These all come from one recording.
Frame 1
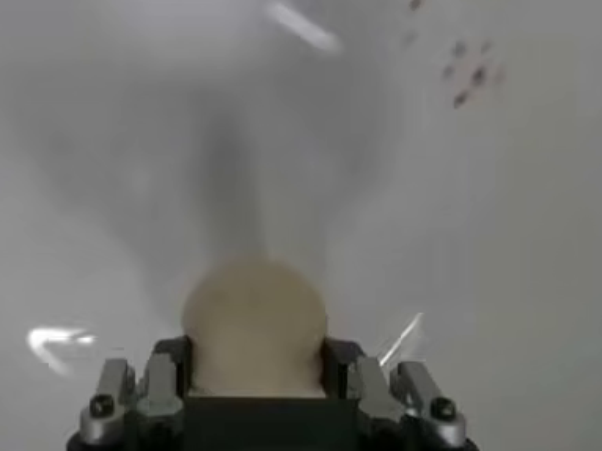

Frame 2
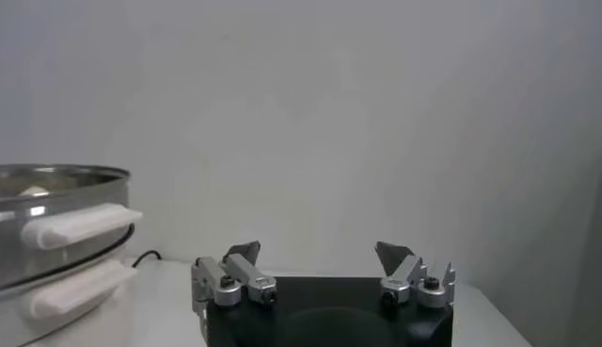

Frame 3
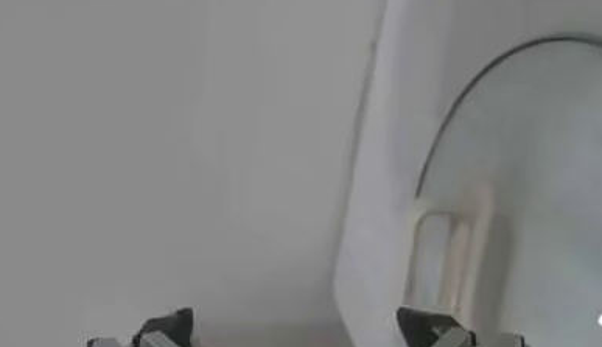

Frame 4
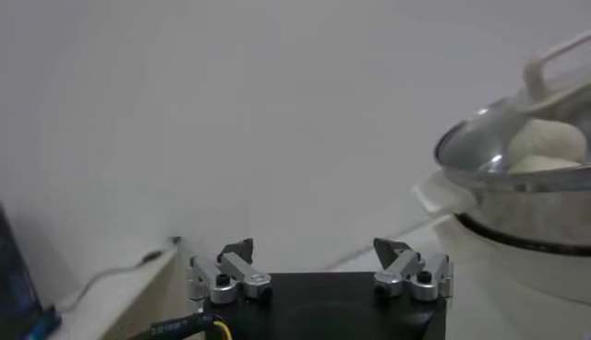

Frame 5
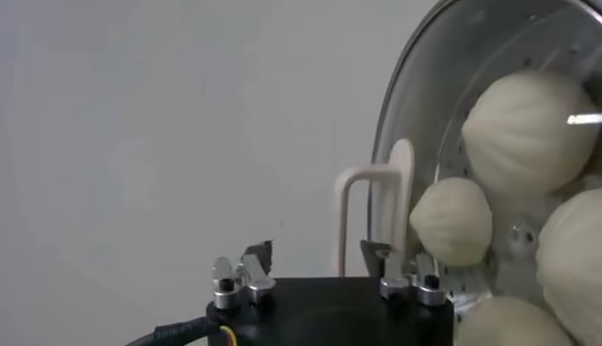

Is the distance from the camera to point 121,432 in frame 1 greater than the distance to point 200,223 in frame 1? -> nope
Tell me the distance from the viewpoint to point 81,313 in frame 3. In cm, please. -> approximately 67.4 cm
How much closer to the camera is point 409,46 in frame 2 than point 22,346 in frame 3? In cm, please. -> 13.0 cm
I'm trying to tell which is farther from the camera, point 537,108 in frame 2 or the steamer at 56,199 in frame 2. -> point 537,108 in frame 2
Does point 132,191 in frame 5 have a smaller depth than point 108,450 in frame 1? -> nope
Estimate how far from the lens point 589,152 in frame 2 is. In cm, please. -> approximately 52.5 cm
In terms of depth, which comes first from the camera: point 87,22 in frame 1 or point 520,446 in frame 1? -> point 87,22 in frame 1
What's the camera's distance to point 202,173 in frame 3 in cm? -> approximately 64.8 cm
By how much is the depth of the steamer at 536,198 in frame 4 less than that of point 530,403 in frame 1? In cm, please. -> 11.2 cm
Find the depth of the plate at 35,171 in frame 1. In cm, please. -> approximately 25.5 cm
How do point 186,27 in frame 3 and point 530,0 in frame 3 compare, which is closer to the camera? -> point 530,0 in frame 3
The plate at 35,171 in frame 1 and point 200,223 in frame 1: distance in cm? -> approximately 9.2 cm
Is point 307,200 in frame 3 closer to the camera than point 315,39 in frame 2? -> nope
